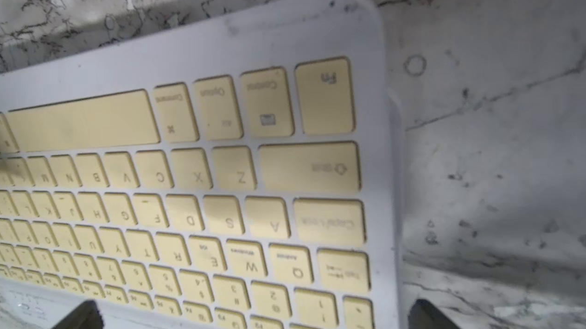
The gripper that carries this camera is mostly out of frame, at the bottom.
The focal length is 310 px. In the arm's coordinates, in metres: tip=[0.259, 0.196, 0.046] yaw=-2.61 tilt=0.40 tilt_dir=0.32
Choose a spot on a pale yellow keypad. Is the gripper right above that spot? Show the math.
Pale yellow keypad: at (233, 163)
Where the gripper would land: (279, 279)
Gap right in the image ≈ -0.017 m
Gap up in the image ≈ 0.040 m
Image right, in the arm's axes = (cos(yaw), sin(yaw)) = (cos(-2.61), sin(-2.61)) = (-0.862, -0.507)
Image up, in the arm's axes = (-sin(yaw), cos(yaw)) = (0.507, -0.862)
Move = gap right * image right + gap up * image up = -0.017 * (-0.862, -0.507) + 0.040 * (0.507, -0.862) = (0.035, -0.026) m
Goal = tip + move = (0.259, 0.196) + (0.035, -0.026) = (0.294, 0.170) m
Distance to move = sqrt(0.035^2 + (-0.026)^2) = 0.044 m
Lined up (within 0.02 m)? 0.044 >= 0.02, so no
